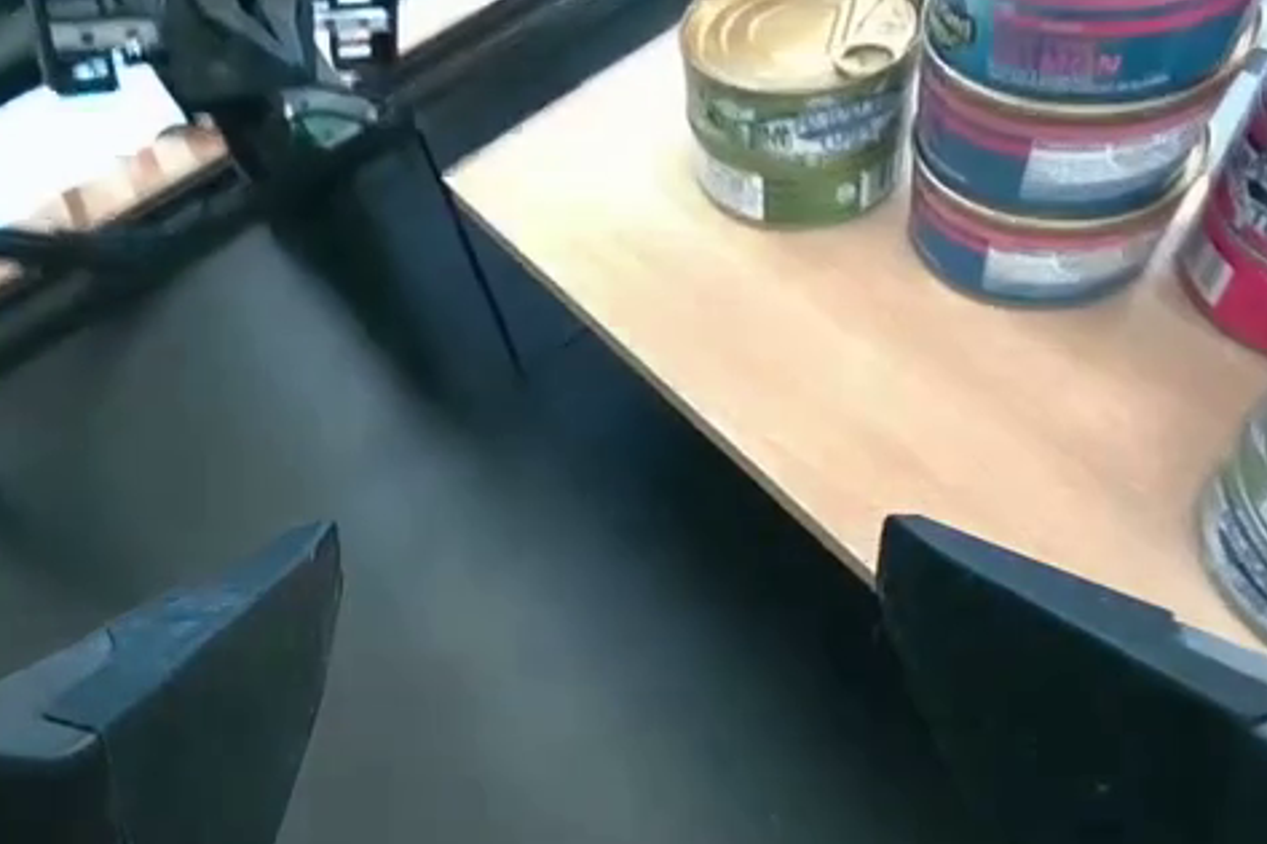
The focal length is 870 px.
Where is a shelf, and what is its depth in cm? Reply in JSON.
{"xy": [791, 376], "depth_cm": 30.6}
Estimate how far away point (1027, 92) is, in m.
0.24
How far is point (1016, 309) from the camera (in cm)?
30.1
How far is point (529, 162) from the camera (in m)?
0.41
